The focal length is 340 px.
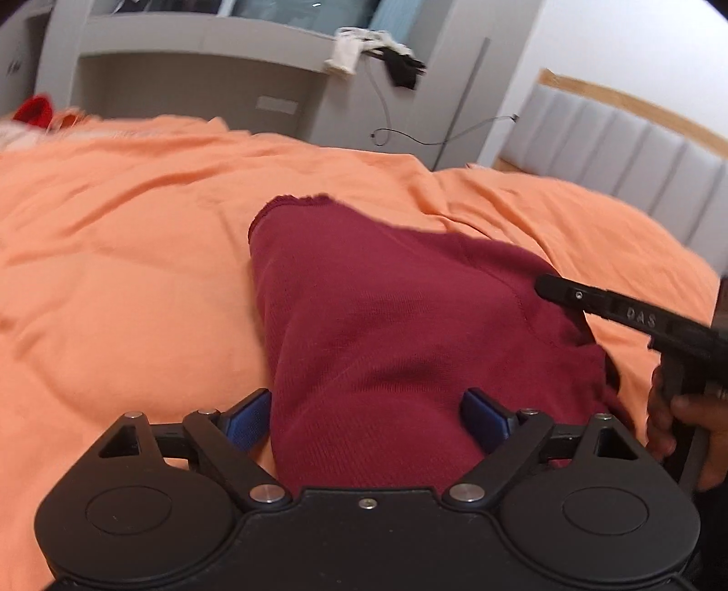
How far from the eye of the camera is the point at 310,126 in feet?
4.931

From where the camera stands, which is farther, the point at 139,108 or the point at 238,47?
the point at 139,108

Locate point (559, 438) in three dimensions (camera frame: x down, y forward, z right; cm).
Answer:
(3.6, 8.4, 5.5)

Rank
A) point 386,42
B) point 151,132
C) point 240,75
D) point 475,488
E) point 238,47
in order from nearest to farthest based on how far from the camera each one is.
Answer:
point 475,488 → point 151,132 → point 238,47 → point 386,42 → point 240,75

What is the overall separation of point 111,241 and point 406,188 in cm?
43.5

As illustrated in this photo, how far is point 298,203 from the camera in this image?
0.230 m

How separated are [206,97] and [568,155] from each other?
187.9cm

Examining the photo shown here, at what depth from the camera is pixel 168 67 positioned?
131.5 cm

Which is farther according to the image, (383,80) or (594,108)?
(383,80)

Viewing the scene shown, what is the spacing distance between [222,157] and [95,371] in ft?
1.236

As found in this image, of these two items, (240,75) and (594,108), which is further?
(240,75)

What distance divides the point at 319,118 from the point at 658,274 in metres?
1.524

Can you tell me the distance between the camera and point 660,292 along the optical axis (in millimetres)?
375

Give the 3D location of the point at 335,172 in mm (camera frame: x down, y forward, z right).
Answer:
(-212, 482, -51)

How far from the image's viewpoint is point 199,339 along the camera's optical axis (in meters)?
0.160

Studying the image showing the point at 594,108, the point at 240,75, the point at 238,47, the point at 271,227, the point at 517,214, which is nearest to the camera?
the point at 271,227

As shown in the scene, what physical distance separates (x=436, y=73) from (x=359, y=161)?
1.339 metres

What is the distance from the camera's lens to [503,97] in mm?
1544

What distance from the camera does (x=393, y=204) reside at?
45.5 cm

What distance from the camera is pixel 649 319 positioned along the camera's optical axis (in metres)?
0.141

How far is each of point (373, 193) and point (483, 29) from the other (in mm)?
1674

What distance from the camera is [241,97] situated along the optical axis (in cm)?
161.7

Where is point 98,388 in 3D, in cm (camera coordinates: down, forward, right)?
(3.4, 11.5, -12.1)
